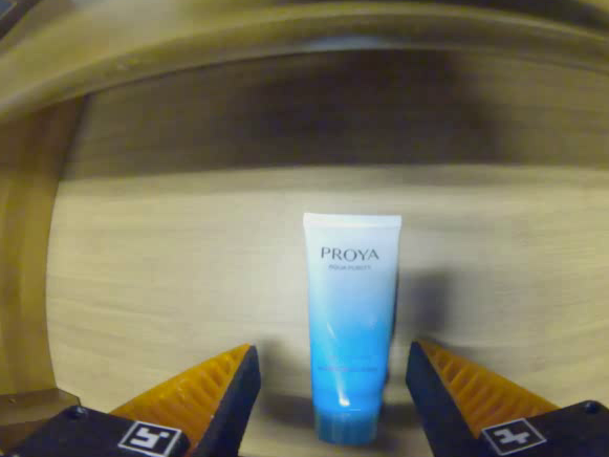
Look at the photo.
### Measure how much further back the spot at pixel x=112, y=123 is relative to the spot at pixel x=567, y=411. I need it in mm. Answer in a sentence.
Along the optical axis, the spot at pixel x=112, y=123 is offset behind the spot at pixel x=567, y=411 by 143 mm.

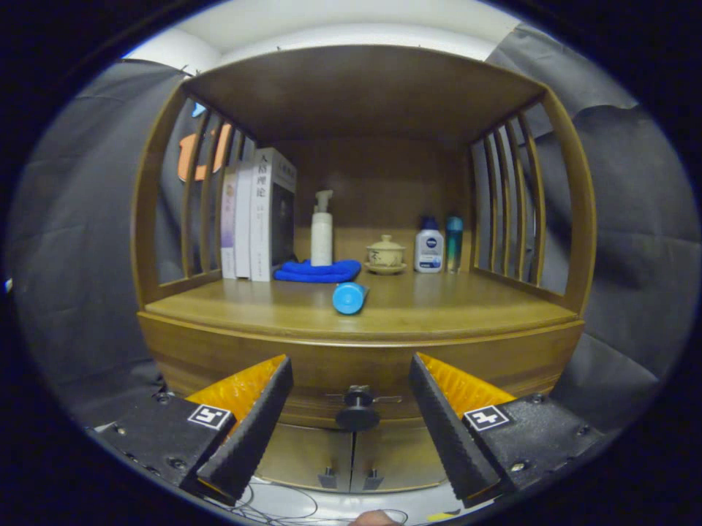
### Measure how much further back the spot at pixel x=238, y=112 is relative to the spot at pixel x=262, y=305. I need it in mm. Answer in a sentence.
Along the optical axis, the spot at pixel x=238, y=112 is offset behind the spot at pixel x=262, y=305 by 69 mm.

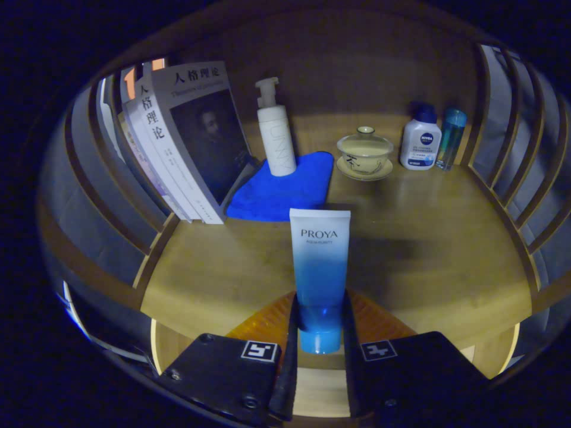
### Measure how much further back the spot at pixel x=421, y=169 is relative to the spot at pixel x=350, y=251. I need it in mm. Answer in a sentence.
Along the optical axis, the spot at pixel x=421, y=169 is offset behind the spot at pixel x=350, y=251 by 67 mm.

